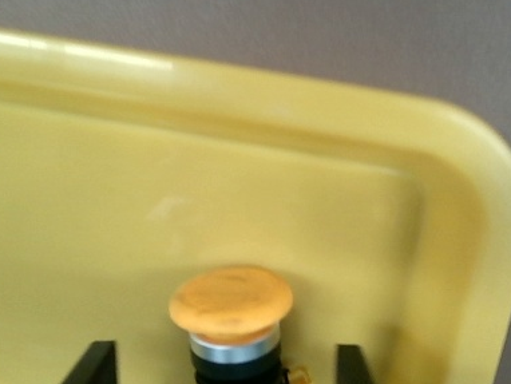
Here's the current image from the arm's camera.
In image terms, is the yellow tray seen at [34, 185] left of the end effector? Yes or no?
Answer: yes
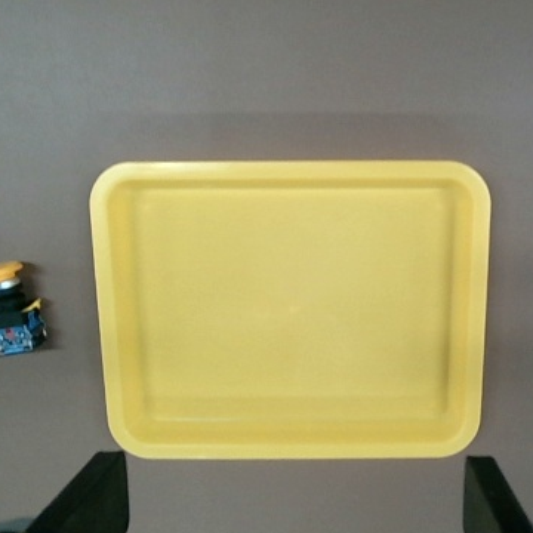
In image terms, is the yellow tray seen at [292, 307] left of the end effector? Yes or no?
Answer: yes
